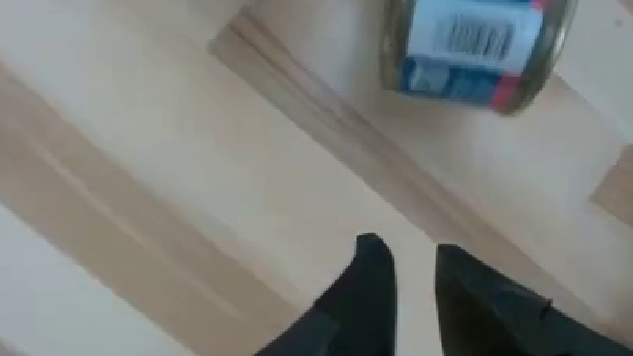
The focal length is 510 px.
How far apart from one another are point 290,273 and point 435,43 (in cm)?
10.3

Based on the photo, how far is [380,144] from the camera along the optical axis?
7.78 inches

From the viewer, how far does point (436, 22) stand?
0.424ft

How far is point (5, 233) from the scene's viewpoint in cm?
19.1

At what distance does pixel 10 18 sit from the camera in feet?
0.630

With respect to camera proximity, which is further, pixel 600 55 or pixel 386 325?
pixel 600 55

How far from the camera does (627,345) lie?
200 millimetres

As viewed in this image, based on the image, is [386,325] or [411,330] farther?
[411,330]

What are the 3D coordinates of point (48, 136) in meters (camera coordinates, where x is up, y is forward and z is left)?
(0.015, 0.192, 0.095)

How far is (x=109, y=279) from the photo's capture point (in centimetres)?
19.3

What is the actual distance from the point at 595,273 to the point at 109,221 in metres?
0.191

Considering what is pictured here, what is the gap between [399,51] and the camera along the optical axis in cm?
14.0

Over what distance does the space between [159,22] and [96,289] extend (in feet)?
0.326

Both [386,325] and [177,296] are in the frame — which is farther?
[177,296]

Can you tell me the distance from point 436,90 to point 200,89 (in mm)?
92

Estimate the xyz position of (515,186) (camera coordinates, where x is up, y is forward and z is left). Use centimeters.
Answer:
(-0.4, 20.0, -8.1)

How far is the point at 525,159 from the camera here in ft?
0.656

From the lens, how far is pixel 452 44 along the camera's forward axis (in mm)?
132

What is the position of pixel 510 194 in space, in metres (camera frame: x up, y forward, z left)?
(-0.007, 0.199, -0.079)

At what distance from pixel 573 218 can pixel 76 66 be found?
20.0 centimetres

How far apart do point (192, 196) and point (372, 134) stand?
0.071 m
